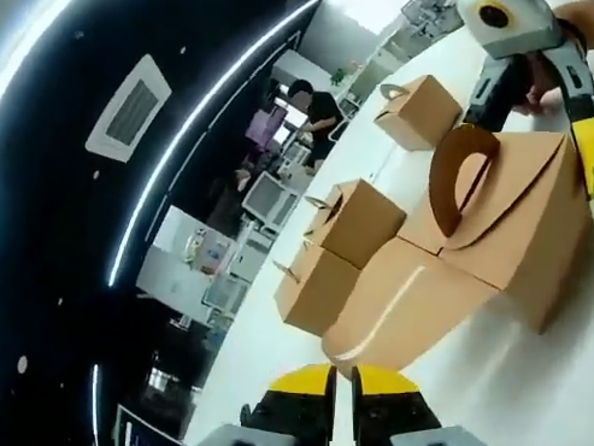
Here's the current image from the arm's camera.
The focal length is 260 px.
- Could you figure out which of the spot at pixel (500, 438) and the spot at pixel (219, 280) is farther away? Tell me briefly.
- Farther: the spot at pixel (219, 280)
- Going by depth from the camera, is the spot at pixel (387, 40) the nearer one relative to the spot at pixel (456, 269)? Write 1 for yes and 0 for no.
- 0
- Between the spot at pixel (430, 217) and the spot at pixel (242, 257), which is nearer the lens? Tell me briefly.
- The spot at pixel (430, 217) is closer.
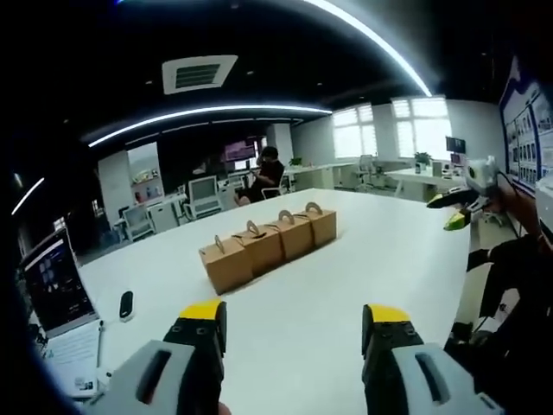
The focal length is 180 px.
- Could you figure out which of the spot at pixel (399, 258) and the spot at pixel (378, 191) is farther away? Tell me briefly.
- Farther: the spot at pixel (378, 191)
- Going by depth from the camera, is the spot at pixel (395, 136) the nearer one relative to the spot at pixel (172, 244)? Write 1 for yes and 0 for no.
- 0
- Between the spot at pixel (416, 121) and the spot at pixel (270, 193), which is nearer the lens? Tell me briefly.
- The spot at pixel (270, 193) is closer.
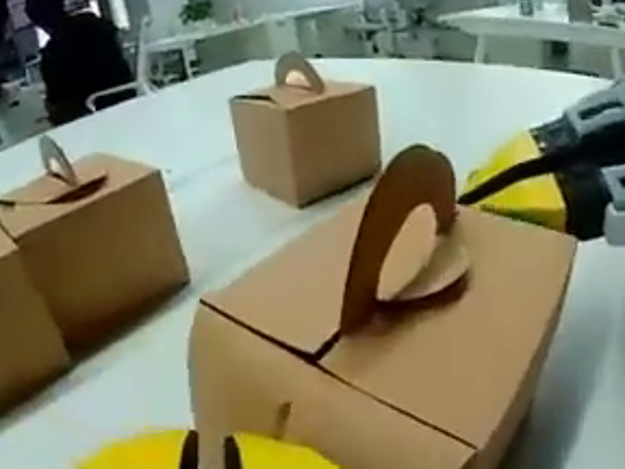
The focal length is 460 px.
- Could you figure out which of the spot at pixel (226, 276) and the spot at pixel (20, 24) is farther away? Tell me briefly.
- Farther: the spot at pixel (20, 24)
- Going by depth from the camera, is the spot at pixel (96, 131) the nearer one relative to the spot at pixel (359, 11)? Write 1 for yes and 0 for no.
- 1
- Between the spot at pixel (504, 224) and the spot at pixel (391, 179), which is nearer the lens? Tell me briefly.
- The spot at pixel (391, 179) is closer.
